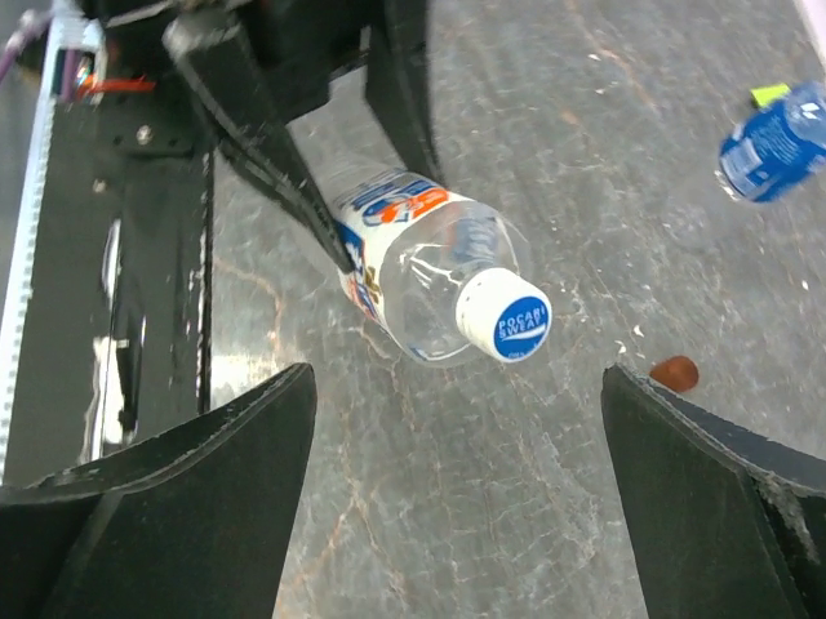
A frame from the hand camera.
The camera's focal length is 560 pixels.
how much further forward from fingertips to the blue-and-white cap at <502, 308>
I need it in cm. Tell me briefly.
4.0 cm or so.
Along the approach direction, how far is the bottle at <787, 141> past the fingertips? I need it in cm. Tell me briefly.
26.0 cm more.
aligned with the blue-and-white cap at <502, 308> within 5 cm? Write 1 for yes and 0 for no.
1
Would the gripper have to move left or right to meet the bottle at <787, 141>? Tell me briefly.
Looks like right.
